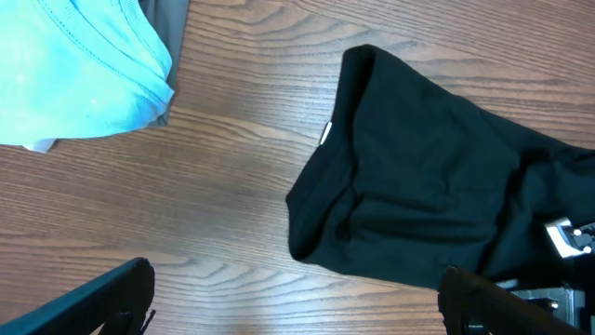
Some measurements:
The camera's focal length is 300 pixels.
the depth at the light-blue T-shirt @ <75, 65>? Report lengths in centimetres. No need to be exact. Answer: Approx. 21 cm.
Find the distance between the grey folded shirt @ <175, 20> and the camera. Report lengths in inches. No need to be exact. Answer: Approx. 11 in.
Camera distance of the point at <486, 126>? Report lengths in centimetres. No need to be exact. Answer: Approx. 33 cm.
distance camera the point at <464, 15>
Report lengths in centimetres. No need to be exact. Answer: Approx. 32 cm.
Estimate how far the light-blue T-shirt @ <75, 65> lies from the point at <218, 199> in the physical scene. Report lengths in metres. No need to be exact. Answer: Approx. 0.17 m.
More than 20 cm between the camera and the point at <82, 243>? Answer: Yes.
